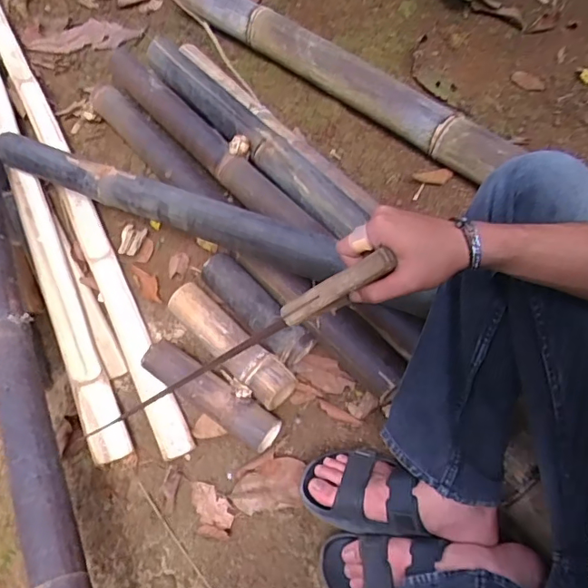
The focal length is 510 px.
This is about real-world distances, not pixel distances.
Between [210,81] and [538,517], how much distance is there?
0.917m

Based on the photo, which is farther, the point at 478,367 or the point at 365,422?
the point at 365,422

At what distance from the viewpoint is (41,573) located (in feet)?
1.850

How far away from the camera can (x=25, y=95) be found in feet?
3.735

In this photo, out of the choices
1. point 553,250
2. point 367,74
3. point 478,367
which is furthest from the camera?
point 367,74

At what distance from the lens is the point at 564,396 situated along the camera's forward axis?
1.665ft

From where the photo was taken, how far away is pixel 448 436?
0.601 meters

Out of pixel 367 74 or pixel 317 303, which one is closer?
pixel 317 303

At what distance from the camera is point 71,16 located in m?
1.345

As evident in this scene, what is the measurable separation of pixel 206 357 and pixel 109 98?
629 mm

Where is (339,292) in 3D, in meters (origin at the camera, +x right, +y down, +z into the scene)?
(0.041, -0.001, 0.452)

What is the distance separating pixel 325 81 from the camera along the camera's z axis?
40.42 inches

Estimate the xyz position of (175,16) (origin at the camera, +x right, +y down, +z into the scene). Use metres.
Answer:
(-0.295, -0.692, 1.267)

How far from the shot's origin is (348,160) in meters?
1.019

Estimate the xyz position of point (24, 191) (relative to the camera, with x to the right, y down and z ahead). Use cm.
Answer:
(-53.0, -20.3, 100.0)

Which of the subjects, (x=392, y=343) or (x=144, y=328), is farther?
(x=144, y=328)

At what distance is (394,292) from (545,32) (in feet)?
3.205

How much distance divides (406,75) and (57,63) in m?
0.839

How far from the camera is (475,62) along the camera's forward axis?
110.1 cm

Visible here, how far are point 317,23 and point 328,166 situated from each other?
0.498 meters

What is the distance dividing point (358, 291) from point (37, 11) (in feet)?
4.487

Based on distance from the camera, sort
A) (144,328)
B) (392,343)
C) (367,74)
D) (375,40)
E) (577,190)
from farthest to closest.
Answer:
1. (375,40)
2. (367,74)
3. (144,328)
4. (392,343)
5. (577,190)

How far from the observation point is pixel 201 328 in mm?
824
